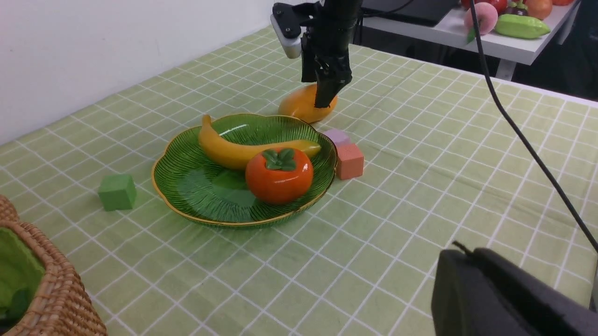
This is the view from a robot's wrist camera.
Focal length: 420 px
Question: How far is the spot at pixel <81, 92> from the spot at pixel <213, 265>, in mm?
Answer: 479 millimetres

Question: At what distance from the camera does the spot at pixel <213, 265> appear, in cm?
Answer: 46 centimetres

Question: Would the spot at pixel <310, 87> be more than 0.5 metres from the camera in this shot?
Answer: yes

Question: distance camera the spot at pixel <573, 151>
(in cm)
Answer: 62 centimetres

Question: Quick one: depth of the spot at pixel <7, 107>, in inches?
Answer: 26 inches

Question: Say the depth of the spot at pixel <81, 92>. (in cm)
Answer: 75 centimetres

